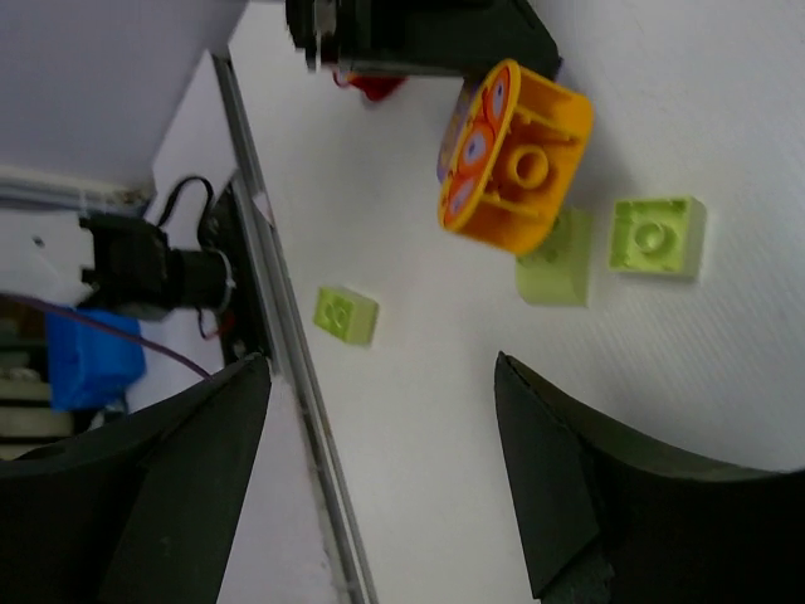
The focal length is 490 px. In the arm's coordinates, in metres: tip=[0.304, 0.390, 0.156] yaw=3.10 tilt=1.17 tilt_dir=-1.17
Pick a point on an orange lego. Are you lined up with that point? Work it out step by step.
Orange lego: pixel (523, 137)
Going straight down, the gripper lands at: (585, 362)
Gap right in the picture ~ 0.024 m (measured parallel to the ground, though from here the point appears left of the landing spot)
Gap up in the picture ~ 0.079 m
Picture right, in the arm's axes = (cos(yaw), sin(yaw)) = (cos(3.10), sin(3.10)) = (-0.999, 0.042)
Picture up, in the arm's axes = (-sin(yaw), cos(yaw)) = (-0.042, -0.999)
Move = gap right * picture right + gap up * picture up = 0.024 * (-0.999, 0.042) + 0.079 * (-0.042, -0.999) = (-0.027, -0.078) m
New position = tip + move = (0.304, 0.390) + (-0.027, -0.078) = (0.277, 0.312) m
Distance to move = sqrt((-0.027)**2 + (-0.078)**2) = 0.083 m
Lined up (within 0.02 m)? 0.083 >= 0.02, so no
